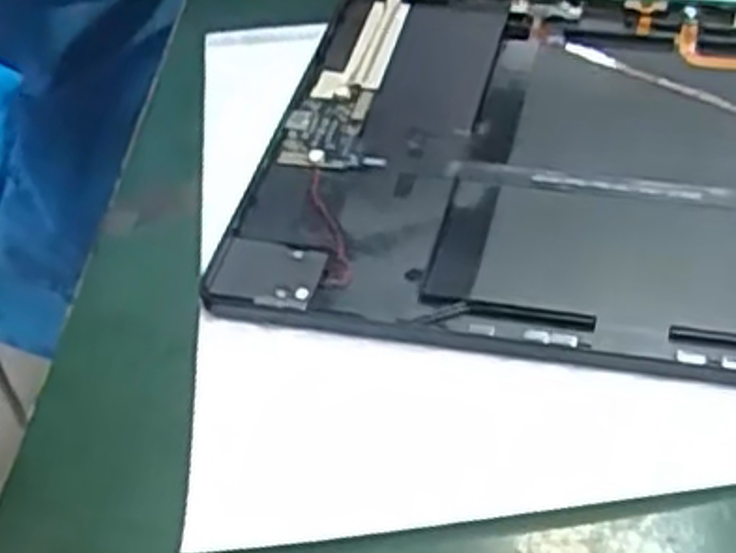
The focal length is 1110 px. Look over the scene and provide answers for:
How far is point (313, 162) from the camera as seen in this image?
1.101 ft

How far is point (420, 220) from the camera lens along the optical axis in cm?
31.4

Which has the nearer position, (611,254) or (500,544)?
(500,544)

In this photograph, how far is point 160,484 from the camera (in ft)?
0.847

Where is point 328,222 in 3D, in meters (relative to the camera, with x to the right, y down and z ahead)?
(-0.011, -0.015, 0.316)

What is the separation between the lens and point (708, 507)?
0.804ft

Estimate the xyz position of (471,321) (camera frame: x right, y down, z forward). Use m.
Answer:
(0.027, 0.012, 0.284)

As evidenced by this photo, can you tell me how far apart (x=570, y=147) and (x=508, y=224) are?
0.126ft

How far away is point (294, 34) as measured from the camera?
38.3 centimetres

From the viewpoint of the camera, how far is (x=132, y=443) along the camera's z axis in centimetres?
27.0

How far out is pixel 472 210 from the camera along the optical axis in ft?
1.031

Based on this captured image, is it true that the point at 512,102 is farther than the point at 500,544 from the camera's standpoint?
Yes

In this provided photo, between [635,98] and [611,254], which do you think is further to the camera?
[635,98]

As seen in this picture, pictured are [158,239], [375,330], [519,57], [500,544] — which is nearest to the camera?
[500,544]

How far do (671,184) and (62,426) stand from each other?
0.176 meters

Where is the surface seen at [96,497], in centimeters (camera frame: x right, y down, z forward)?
(-6.1, 5.0, 26.0)

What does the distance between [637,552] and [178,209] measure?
0.165m

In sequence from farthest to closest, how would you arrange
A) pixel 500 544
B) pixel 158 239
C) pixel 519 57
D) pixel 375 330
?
pixel 519 57 → pixel 158 239 → pixel 375 330 → pixel 500 544

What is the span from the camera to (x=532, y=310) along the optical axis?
0.284 meters

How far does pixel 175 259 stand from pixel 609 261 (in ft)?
0.395

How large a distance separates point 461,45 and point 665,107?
7.2cm

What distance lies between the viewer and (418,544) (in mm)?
246

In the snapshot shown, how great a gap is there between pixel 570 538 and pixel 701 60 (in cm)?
18.3
